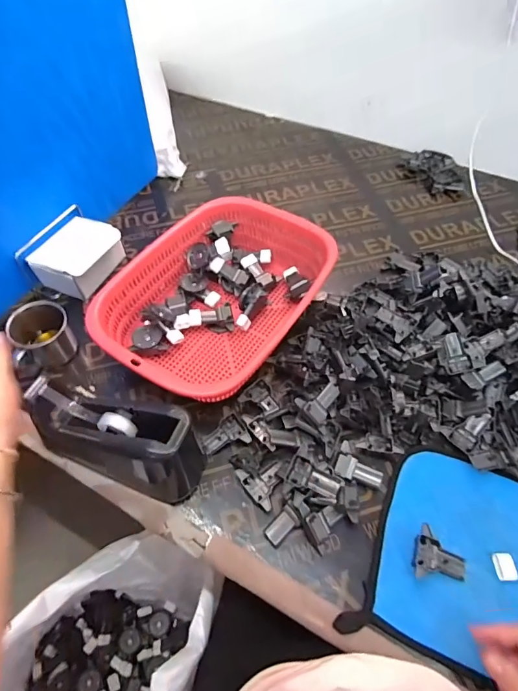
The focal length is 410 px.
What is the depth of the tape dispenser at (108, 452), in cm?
47.6
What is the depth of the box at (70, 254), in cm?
67.9
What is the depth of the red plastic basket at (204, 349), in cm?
60.3
